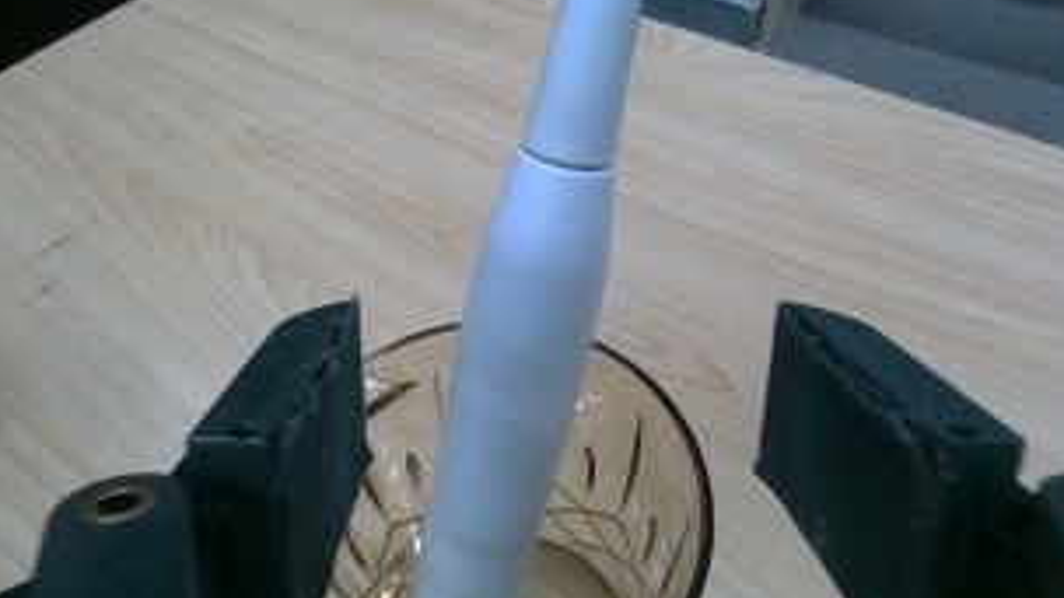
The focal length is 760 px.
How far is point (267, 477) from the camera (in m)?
0.070
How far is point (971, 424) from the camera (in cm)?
7.0
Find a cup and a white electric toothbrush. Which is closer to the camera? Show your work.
Cup: at (621, 571), depth ≈ 20.2 cm
White electric toothbrush: at (537, 285), depth ≈ 12.3 cm
Depths: 12.3 < 20.2
Closer to the camera: white electric toothbrush
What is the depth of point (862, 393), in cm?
8.0
